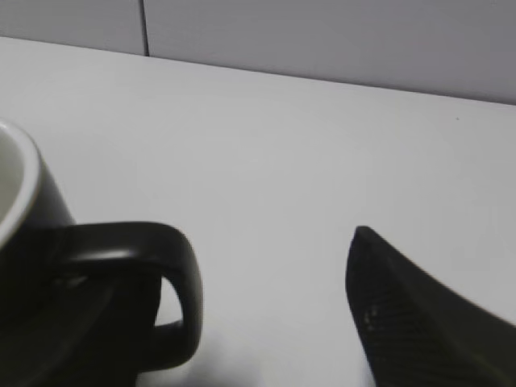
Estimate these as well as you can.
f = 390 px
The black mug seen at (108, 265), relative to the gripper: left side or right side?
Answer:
Left
